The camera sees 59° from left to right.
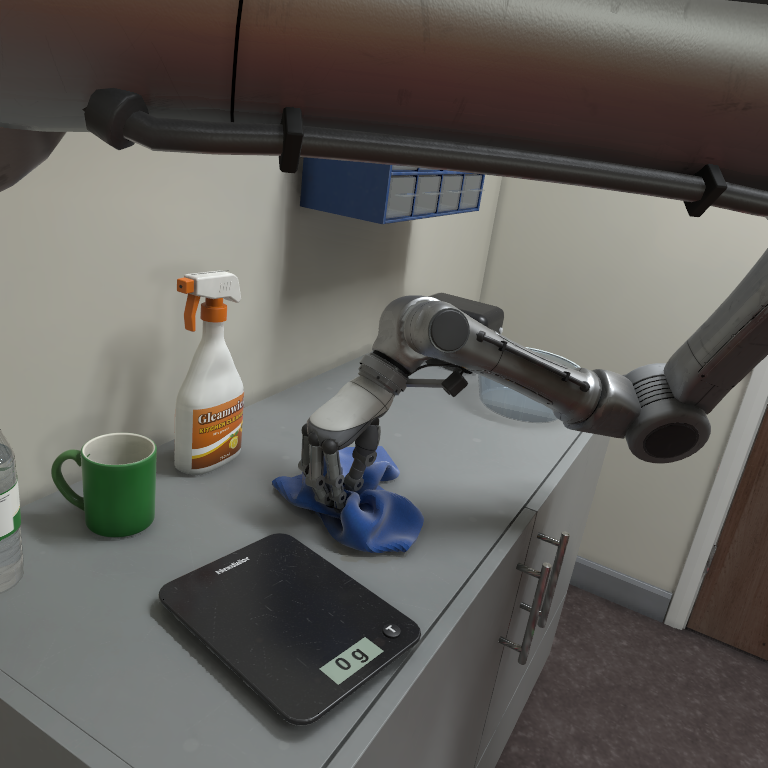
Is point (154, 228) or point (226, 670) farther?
point (154, 228)

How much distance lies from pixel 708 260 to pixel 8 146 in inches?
70.98

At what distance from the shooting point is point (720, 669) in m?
1.85

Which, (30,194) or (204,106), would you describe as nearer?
(204,106)

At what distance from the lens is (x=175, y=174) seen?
0.87 metres

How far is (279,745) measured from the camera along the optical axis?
0.55 meters

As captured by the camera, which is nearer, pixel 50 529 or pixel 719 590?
pixel 50 529

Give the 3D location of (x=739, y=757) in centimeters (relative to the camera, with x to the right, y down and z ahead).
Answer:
(82.9, 87.1, 158.1)

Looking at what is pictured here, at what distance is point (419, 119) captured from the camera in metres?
0.15

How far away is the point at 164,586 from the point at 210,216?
515 mm

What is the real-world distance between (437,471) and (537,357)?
0.899 ft

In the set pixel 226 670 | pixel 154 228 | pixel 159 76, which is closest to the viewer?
pixel 159 76

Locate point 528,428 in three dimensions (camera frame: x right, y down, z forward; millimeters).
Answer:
(255, 78, 1195)

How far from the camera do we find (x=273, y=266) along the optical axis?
1.11m

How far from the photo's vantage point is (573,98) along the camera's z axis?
15.4 centimetres

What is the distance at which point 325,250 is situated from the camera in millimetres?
1226

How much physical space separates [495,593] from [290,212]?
66.7cm

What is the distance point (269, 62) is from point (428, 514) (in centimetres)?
79.8

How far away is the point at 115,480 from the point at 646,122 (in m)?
0.69

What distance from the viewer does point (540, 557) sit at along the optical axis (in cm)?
109.0

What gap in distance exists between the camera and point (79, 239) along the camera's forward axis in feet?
2.55

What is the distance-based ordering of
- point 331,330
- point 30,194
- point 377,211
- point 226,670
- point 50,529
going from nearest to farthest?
point 226,670 < point 30,194 < point 50,529 < point 377,211 < point 331,330

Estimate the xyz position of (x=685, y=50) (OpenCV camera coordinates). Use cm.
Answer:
(6.6, -7.3, 14.9)
